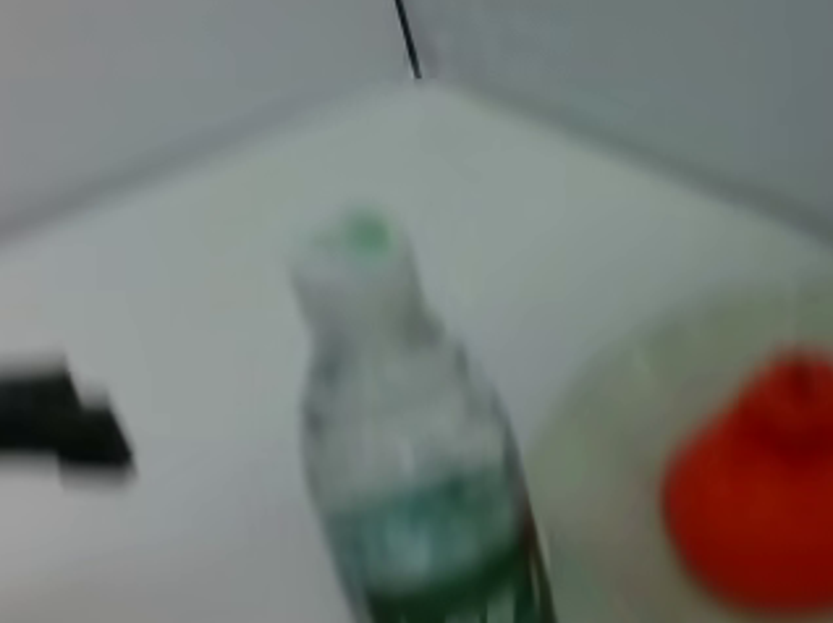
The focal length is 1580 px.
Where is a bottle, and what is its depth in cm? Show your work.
Location: (428, 503)
Edge pixels: (310, 486), (511, 436)
Span in the image = sqrt((511 - 310)**2 + (486 - 436)**2) = 207 px
Physical span ~ 5.6 cm
Distance = focal length * physical span / span in the image = 1580 * 5.6 / 207 = 42.7 cm
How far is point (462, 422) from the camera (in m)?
0.43
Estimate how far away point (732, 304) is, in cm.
58.1
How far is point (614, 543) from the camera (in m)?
0.51
